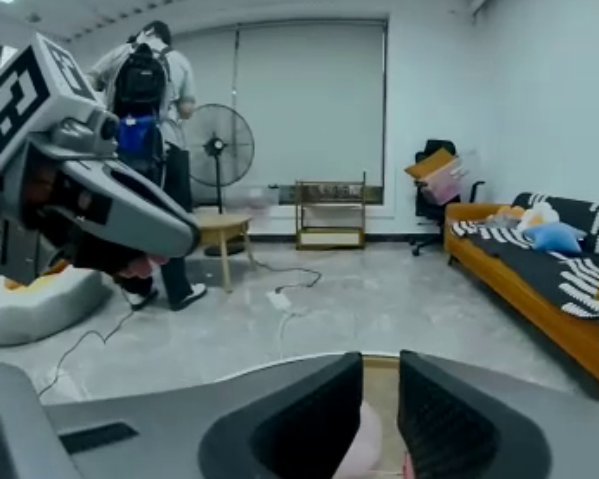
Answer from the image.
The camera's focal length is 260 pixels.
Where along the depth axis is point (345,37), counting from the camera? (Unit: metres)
2.553 m
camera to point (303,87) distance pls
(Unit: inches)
110.6 in
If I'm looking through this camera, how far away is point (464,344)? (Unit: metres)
1.032 m
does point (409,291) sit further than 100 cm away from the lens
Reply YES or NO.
YES
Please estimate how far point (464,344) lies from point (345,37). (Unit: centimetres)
329.3 cm
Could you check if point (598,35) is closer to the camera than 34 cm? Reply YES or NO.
NO
